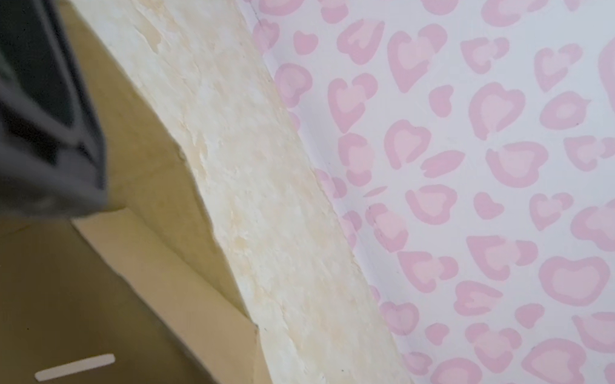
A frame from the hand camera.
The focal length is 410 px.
<question>What's the distance to the point at column 523, row 105 from the camera position?</question>
<answer>54.4 centimeters.</answer>
<question>From the viewpoint of this shot, is the point at column 340, row 80 under 90 centimeters away? (yes/no)</question>
<answer>Yes.</answer>
<question>Looking at this photo, what's the depth of the point at column 458, row 49?</question>
<answer>54.9 centimeters.</answer>
<question>Need depth of the point at column 347, row 32 from the camera.</question>
<answer>58.1 centimeters.</answer>
<question>Camera distance of the point at column 503, row 24?</question>
<answer>52.8 centimeters.</answer>
<question>Measure the point at column 460, row 195 to the point at column 458, row 49, straight line.</question>
<answer>17.7 centimeters.</answer>
<question>The point at column 460, row 195 — depth?</question>
<answer>59.2 centimeters.</answer>
<question>For this image, determine the depth of the point at column 361, row 271.</question>
<answer>62.0 centimeters.</answer>
